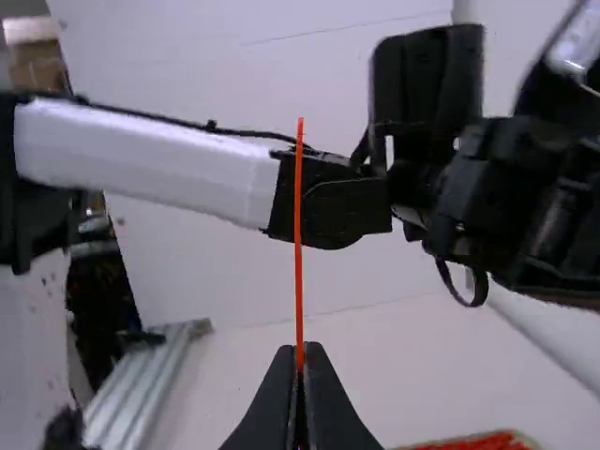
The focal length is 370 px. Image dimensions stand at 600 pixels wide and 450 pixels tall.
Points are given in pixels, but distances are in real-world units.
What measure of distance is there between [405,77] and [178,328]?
787mm

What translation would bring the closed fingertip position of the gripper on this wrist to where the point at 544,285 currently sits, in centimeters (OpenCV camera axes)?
(9.4, -1.3, 4.6)

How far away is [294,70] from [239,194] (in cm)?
58.4

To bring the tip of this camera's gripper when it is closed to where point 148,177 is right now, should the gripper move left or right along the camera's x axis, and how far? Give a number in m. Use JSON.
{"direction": "left", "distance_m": 0.102}

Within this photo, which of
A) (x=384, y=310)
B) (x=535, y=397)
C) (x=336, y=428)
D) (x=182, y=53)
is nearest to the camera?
(x=336, y=428)

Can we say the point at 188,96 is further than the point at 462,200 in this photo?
Yes

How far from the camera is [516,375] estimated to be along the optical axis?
584 mm

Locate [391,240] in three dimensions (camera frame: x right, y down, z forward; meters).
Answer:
(0.207, 0.026, 0.844)

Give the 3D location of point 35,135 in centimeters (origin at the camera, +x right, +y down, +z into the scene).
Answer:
(-17.4, -6.1, 23.8)

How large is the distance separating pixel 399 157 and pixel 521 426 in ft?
1.51

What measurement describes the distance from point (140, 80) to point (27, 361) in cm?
60.0

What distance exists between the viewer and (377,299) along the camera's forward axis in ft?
2.88

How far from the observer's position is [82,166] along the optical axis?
0.24 m

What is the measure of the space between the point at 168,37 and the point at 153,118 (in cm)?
56.8

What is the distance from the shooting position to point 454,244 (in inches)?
6.28

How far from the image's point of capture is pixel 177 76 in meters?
0.73

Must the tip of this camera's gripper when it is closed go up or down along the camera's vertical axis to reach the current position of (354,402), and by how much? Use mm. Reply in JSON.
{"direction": "down", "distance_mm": 241}

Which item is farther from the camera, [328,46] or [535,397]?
[328,46]

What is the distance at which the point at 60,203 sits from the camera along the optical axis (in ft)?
0.97

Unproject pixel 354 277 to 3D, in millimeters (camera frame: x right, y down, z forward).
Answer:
(125, 111, 860)

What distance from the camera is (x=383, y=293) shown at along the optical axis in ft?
2.87

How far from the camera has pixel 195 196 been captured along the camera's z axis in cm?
24.3

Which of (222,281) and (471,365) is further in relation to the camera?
(222,281)

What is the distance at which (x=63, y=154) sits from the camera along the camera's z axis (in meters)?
0.24

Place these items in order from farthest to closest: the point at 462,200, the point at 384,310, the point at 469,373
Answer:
the point at 384,310 → the point at 469,373 → the point at 462,200

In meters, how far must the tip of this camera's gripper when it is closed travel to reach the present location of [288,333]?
0.75

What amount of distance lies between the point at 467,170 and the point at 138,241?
79.2 centimetres
